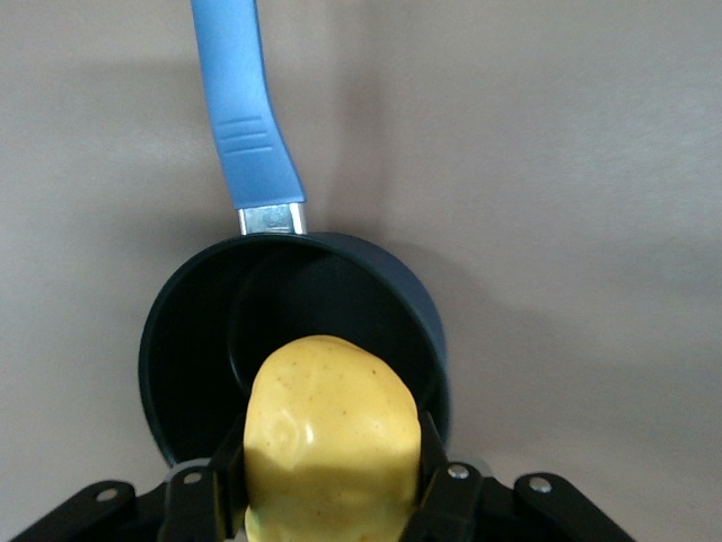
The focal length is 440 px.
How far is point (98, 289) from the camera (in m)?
0.34
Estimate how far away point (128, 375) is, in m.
0.35
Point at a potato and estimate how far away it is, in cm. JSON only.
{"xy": [332, 435], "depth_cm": 12.0}
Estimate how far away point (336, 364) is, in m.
0.13
